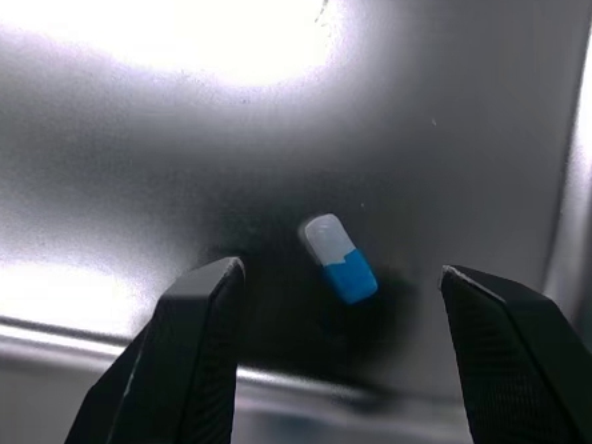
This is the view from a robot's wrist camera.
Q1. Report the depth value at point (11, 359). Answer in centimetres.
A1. Close to 9.6 centimetres.

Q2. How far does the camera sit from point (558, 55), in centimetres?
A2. Its depth is about 11.8 centimetres.

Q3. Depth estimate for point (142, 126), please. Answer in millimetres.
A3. Roughly 103 millimetres from the viewpoint.

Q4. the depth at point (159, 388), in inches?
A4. Approximately 2.6 inches.

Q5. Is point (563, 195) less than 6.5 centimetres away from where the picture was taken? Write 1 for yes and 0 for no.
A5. 0

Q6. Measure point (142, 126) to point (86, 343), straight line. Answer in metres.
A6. That's roughly 0.044 metres.

